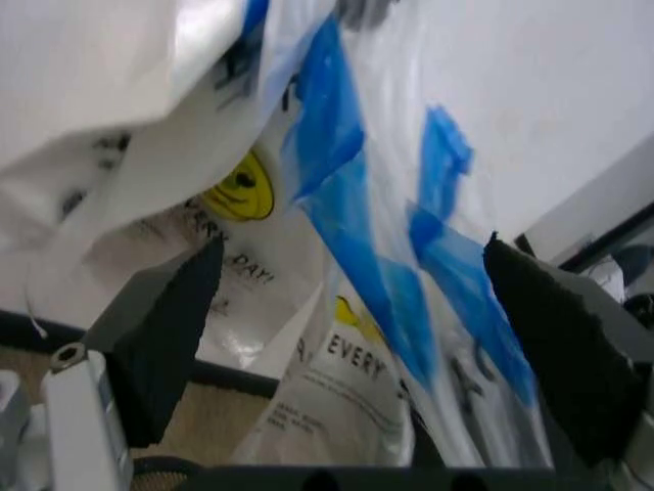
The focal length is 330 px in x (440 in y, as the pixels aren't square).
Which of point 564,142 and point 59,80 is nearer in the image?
point 59,80

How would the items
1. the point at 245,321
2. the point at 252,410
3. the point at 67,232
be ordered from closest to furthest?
the point at 67,232
the point at 245,321
the point at 252,410

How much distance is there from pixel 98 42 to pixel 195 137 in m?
0.097

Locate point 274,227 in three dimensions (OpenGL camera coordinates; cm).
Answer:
(-5.6, 1.6, -35.8)

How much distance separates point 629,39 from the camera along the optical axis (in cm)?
40.2

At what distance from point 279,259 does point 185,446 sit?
0.341 m

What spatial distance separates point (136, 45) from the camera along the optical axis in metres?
0.267

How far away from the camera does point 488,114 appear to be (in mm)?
415

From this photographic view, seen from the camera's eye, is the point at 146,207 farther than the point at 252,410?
No

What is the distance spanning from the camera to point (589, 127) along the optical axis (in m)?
0.482

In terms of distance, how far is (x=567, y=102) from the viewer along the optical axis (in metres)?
0.440

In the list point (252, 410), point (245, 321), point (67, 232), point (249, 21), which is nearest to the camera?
point (249, 21)

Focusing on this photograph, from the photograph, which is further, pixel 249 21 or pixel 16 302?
pixel 16 302

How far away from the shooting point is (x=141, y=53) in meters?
0.270

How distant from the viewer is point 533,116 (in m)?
0.439

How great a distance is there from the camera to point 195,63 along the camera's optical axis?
0.691ft

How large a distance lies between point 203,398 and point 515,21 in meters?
0.636

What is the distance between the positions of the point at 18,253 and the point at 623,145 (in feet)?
2.733

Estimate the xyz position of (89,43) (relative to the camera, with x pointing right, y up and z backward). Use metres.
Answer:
(-0.187, 0.121, -0.259)

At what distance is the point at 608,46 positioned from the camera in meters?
0.401

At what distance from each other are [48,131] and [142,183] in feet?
0.339

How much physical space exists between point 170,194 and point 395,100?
0.237 metres

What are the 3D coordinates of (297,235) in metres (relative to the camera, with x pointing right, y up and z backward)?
(-0.031, 0.010, -0.372)
